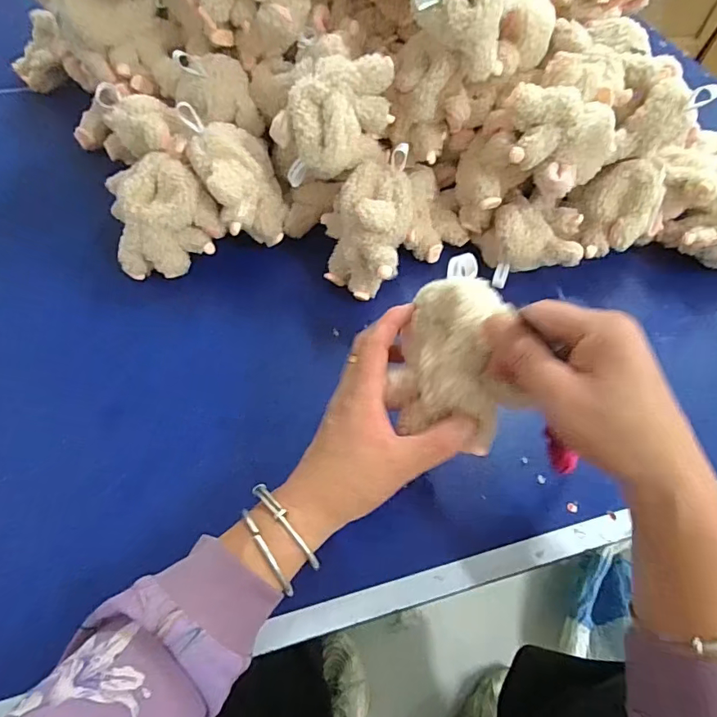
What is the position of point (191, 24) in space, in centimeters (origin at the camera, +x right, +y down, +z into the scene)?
(-17.1, -34.3, 48.2)

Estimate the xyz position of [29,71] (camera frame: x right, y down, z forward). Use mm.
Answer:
(-457, -398, 652)

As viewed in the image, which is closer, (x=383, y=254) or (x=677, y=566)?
(x=677, y=566)

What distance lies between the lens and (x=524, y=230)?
46.6 centimetres

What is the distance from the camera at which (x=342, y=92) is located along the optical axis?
40.6cm

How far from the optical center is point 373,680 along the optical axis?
74.1 centimetres

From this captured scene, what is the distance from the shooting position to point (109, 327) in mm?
450

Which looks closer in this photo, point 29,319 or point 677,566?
point 677,566

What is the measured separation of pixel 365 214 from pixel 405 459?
221mm

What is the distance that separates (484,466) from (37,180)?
23.56 inches

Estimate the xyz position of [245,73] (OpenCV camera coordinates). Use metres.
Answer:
(-0.117, -0.297, 0.489)

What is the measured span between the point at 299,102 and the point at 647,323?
39.6 cm

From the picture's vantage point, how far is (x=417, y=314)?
0.329 meters

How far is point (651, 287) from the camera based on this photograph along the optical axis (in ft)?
1.640

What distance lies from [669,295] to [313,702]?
0.605m

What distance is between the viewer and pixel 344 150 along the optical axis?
421 mm

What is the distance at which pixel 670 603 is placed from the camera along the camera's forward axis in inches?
9.68

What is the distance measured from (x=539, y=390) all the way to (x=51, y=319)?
1.425 ft

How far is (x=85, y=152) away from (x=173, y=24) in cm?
19.2

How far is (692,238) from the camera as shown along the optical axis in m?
0.479

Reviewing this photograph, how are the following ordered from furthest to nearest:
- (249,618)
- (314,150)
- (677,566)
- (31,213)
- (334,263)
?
(31,213), (334,263), (314,150), (249,618), (677,566)

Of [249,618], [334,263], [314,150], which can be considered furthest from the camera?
[334,263]

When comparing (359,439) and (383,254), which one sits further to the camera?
(383,254)
